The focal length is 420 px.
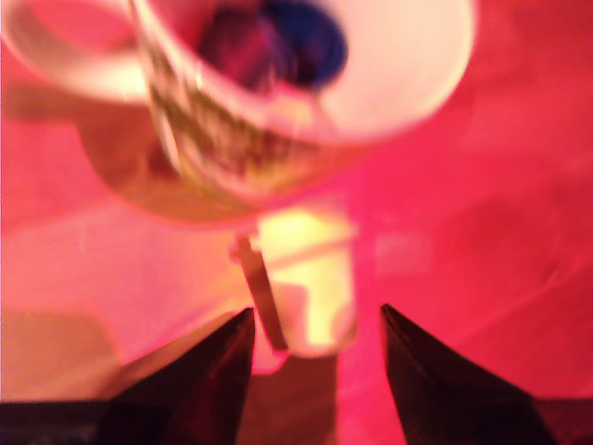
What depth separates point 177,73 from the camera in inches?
3.21

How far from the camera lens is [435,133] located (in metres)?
0.190

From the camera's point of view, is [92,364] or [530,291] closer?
[92,364]

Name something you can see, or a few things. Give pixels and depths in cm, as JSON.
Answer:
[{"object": "capsule", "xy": [310, 277], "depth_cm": 14.9}, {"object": "cup", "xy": [435, 66], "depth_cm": 10.3}]

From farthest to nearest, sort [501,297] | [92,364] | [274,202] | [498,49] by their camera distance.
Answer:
[498,49] > [501,297] > [274,202] > [92,364]

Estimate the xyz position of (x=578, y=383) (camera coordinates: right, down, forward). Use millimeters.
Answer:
(122, 69, 182)

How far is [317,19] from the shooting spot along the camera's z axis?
146 millimetres

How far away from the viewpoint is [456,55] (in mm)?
98

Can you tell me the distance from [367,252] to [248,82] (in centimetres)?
7.8

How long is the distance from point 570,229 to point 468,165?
61 mm

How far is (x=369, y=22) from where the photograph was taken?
13.5cm

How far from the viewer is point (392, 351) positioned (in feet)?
0.376

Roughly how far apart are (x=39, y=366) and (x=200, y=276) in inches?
2.09

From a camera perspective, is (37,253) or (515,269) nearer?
(37,253)

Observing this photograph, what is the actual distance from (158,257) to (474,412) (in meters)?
0.106

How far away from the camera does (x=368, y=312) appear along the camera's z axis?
0.160 meters

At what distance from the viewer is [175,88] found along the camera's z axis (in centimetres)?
8.7

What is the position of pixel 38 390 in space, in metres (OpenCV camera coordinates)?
(-0.075, 0.049, 0.123)
